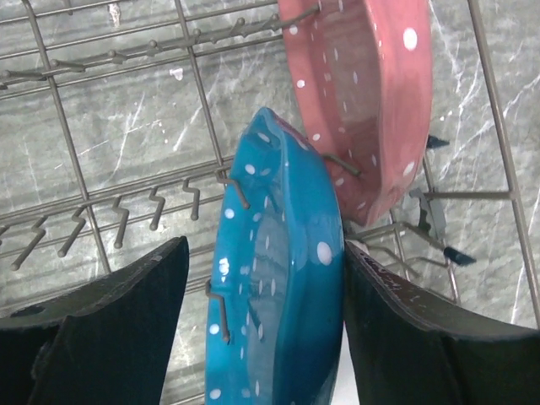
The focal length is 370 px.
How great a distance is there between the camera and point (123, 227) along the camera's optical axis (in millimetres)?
322

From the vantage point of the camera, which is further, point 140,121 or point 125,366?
point 140,121

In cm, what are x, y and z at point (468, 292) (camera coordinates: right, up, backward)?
(20.3, -9.1, -36.4)

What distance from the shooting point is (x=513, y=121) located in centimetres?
36.9

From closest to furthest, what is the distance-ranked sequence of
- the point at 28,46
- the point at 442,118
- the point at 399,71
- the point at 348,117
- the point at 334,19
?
the point at 399,71, the point at 334,19, the point at 348,117, the point at 28,46, the point at 442,118

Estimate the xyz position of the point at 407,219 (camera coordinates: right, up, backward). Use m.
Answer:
(0.136, -0.017, -0.356)

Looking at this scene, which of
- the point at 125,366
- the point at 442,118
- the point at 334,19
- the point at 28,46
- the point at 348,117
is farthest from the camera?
the point at 442,118

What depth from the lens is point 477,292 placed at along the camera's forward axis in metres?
0.365

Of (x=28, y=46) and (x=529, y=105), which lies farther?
(x=529, y=105)

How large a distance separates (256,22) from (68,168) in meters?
0.214

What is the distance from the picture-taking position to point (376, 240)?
1.155 feet

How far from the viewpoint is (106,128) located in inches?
12.75

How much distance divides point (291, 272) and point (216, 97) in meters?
0.255

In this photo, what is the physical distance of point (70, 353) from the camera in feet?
0.218

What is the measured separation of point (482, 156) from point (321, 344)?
331 mm

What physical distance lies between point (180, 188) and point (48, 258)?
129mm

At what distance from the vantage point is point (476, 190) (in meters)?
0.365

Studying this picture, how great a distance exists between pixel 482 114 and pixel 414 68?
30.0 cm

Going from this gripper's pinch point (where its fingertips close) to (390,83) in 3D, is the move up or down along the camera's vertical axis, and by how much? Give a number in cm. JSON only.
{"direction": "up", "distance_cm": 5.7}

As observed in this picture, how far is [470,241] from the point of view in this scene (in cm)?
36.3

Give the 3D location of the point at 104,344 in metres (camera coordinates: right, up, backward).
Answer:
(-0.036, -0.031, -0.079)

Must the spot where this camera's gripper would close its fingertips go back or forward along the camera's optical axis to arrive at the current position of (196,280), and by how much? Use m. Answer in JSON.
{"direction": "forward", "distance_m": 0.183}

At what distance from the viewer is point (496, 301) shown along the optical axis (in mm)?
367

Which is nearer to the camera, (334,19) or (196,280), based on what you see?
(334,19)

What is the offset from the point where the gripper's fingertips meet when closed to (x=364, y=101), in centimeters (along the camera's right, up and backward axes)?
(5.5, 7.4, -5.0)

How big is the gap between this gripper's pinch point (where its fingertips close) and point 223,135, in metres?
0.206
